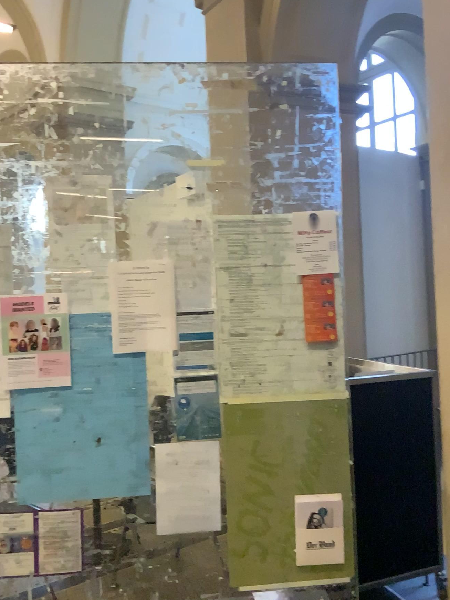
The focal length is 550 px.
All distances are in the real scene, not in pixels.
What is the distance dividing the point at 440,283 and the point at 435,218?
27cm

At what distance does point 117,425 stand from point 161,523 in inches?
13.8

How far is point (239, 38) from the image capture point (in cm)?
414

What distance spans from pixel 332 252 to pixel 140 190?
665 mm

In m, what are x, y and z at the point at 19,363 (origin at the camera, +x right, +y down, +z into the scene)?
(-0.65, 0.20, 1.73)

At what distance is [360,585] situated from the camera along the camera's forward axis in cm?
274

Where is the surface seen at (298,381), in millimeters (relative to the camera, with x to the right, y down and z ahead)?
(247, 274, 1860)

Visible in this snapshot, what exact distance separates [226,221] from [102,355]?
0.60 m

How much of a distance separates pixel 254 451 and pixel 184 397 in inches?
11.7

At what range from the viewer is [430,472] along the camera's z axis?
288 cm

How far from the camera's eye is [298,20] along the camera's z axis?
4006 millimetres

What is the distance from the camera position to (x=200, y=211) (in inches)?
71.4

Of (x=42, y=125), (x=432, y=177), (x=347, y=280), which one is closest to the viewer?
(x=42, y=125)

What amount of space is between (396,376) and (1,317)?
1.94m

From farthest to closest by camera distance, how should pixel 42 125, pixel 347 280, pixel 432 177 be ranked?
1. pixel 347 280
2. pixel 432 177
3. pixel 42 125

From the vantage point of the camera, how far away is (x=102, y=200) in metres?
1.78

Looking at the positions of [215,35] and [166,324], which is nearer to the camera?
[166,324]

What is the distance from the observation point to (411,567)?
281 centimetres

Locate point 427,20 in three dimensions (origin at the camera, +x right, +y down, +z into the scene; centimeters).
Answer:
(83, -115, 225)

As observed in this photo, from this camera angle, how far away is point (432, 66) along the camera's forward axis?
7.29ft

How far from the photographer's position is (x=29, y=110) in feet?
5.71

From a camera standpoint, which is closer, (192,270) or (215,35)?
(192,270)

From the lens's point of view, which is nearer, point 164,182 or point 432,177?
point 164,182
